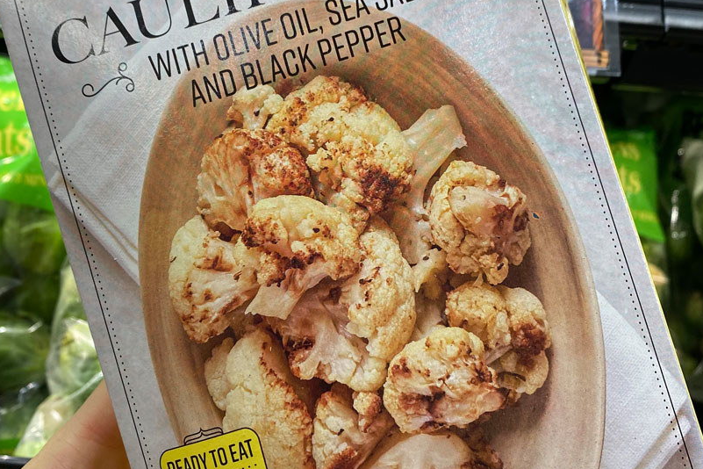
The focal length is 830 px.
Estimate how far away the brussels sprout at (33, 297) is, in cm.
37.7
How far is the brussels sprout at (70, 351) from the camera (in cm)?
34.5
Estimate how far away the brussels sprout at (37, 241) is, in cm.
37.1
